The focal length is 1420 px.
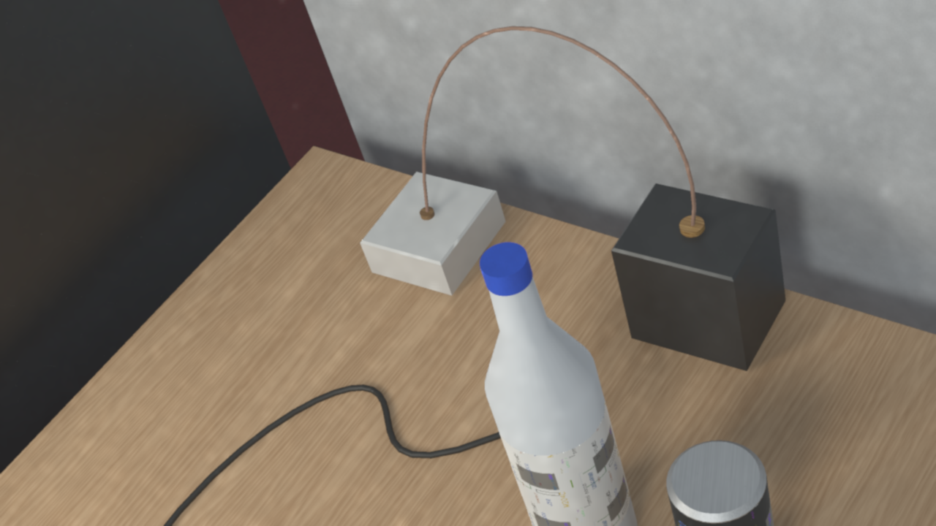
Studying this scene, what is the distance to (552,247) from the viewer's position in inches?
51.17

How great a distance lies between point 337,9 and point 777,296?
0.534m

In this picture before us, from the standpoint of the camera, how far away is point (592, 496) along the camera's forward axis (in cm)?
98.8

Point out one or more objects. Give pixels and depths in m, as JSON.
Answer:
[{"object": "bottle", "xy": [550, 406], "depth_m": 0.918}]

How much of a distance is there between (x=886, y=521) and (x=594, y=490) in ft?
0.721

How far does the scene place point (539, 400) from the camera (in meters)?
0.917

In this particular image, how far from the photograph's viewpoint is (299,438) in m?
1.210

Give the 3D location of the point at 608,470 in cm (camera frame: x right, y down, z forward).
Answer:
(9.8, 14.4, 98.7)

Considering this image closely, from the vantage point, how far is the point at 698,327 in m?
1.137

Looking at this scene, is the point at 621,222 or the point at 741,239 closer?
the point at 741,239

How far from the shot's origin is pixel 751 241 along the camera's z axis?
43.05 inches

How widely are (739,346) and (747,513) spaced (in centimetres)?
23.1

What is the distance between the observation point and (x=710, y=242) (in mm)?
1103

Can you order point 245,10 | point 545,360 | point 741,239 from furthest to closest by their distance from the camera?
point 245,10 → point 741,239 → point 545,360

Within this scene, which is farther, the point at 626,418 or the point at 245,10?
the point at 245,10

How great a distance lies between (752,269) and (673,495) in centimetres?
23.7

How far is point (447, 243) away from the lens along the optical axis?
50.04 inches

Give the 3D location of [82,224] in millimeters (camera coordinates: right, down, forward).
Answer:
(-368, -37, 1354)
